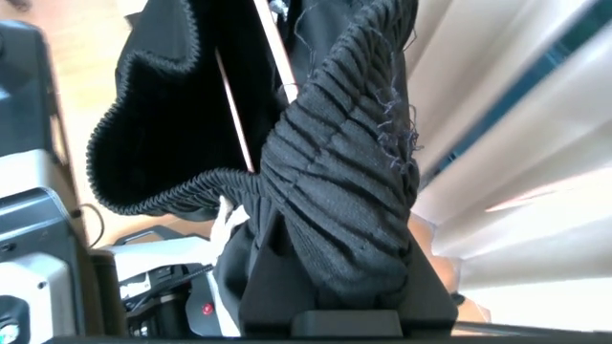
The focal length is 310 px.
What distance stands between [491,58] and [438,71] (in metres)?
0.178

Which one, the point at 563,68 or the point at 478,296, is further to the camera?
the point at 478,296

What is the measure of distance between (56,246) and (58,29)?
1764 millimetres

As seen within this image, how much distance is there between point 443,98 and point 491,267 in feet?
1.916

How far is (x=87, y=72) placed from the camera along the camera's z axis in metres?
1.443

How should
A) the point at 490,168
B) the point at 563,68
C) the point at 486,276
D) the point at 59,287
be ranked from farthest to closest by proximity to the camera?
the point at 486,276 → the point at 490,168 → the point at 563,68 → the point at 59,287

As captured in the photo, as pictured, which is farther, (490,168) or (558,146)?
(490,168)

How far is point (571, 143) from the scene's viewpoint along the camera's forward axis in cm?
55.8

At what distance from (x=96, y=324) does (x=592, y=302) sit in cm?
96.3

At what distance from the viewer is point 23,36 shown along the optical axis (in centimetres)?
39.9

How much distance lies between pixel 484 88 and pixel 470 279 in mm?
766

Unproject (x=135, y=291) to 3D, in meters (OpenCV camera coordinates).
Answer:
(-0.495, 0.350, 0.894)

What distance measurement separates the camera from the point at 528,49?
0.563 metres

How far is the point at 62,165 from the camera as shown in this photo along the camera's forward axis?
0.364m

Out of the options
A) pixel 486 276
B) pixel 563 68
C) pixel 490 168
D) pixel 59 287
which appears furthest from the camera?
pixel 486 276

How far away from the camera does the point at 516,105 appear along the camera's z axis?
2.040 feet

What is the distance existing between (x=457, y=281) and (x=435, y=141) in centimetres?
58.3

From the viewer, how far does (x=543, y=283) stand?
0.826 metres

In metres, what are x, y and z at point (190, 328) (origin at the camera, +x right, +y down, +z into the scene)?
(-0.313, 0.429, 0.843)

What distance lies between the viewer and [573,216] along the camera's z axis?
2.089ft

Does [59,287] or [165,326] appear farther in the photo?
[165,326]

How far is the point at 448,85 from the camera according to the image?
81.6 centimetres

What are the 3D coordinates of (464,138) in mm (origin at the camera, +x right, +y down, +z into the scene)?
(434, -94, 832)
